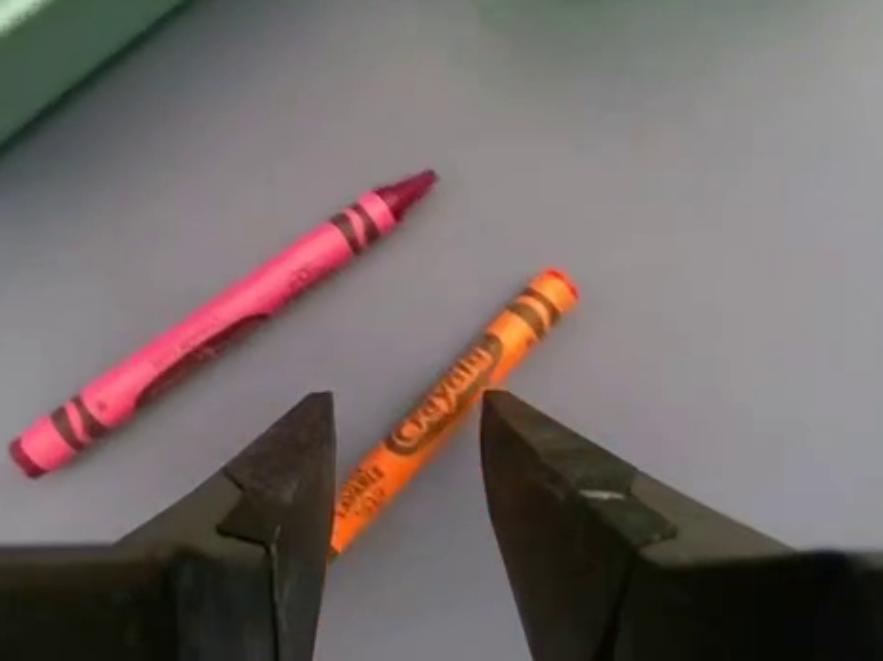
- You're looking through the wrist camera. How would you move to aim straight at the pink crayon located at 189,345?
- 1.6 inches to the left, 0.4 inches up
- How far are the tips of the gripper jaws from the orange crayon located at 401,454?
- about 0.4 inches
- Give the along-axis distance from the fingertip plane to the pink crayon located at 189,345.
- about 0.4 inches
